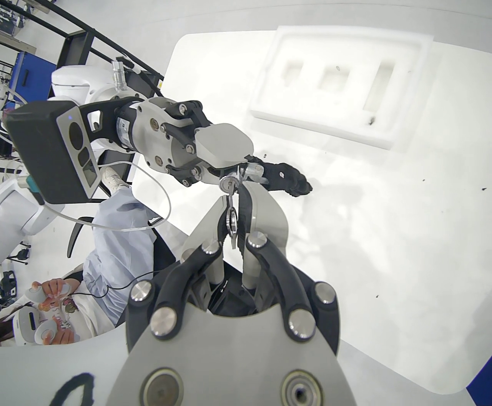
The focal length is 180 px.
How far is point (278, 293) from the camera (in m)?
0.067
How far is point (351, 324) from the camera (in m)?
0.351
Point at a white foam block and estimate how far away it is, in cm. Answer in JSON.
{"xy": [346, 82], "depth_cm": 35.0}
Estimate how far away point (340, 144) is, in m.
0.379
